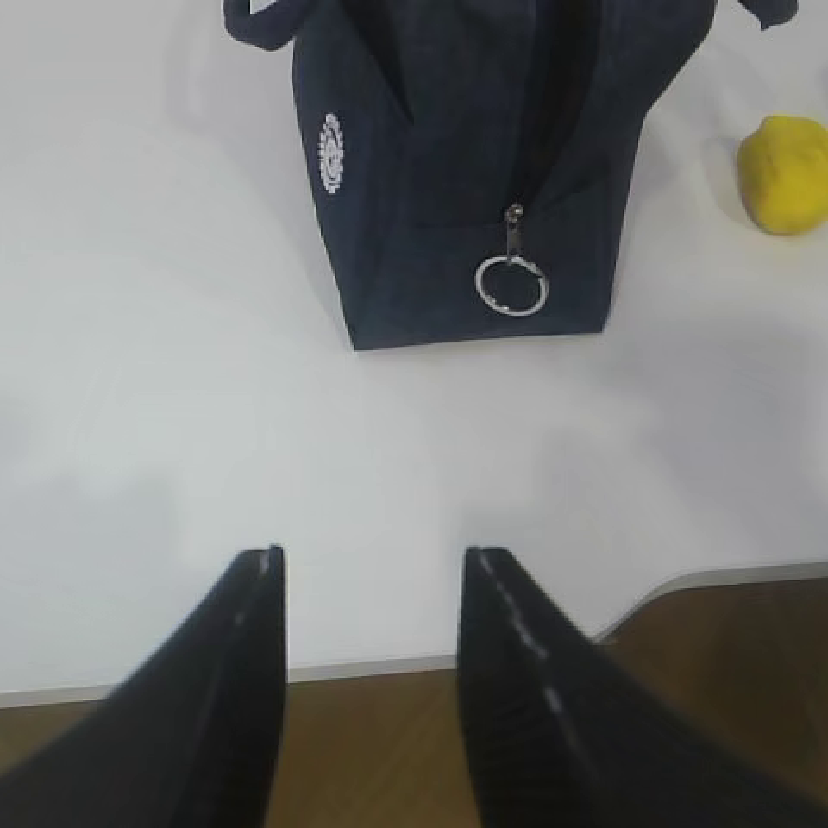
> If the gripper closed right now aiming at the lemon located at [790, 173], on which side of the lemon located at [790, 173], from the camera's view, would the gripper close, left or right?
left
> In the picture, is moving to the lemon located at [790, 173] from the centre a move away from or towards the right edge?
towards
